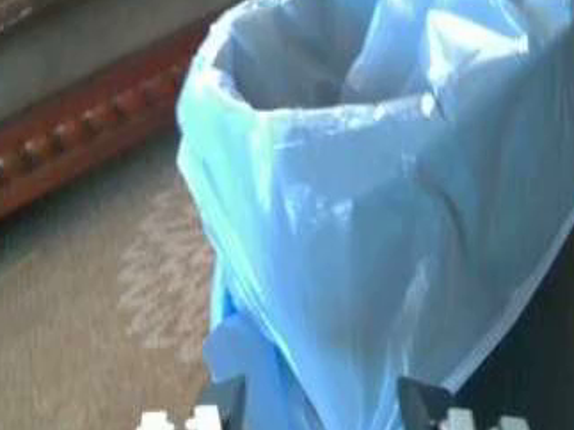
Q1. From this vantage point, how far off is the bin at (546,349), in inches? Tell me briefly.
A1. 12.1 inches or so.

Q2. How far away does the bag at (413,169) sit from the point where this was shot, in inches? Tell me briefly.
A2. Its depth is about 9.2 inches.

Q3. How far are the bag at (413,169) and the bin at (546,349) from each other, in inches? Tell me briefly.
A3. I get 5.2 inches.

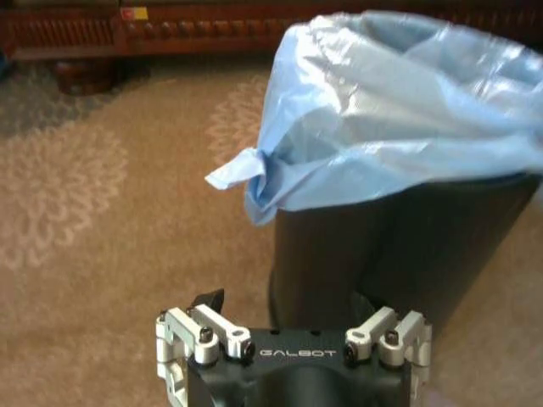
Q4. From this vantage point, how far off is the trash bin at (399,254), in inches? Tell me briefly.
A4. 8.2 inches or so.

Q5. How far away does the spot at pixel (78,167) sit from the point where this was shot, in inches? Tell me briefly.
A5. Its depth is about 22.0 inches.

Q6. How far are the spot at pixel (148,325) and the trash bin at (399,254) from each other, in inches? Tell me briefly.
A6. I get 13.2 inches.

